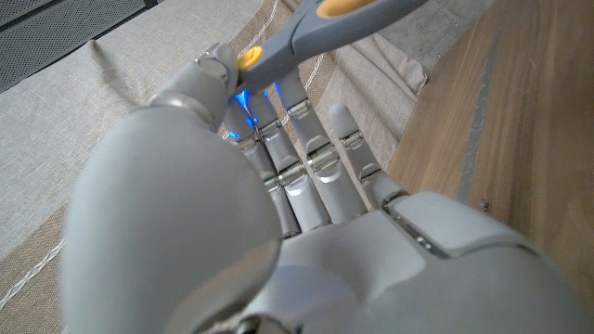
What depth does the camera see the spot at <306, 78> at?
Roughly 62.8 cm.
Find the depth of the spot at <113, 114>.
Roughly 47.1 cm.
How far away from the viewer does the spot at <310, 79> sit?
Roughly 62.9 cm.
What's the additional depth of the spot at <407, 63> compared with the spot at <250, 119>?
Roughly 60.0 cm.
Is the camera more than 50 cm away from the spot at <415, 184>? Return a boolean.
False
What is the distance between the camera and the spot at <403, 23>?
Roughly 69.2 cm.
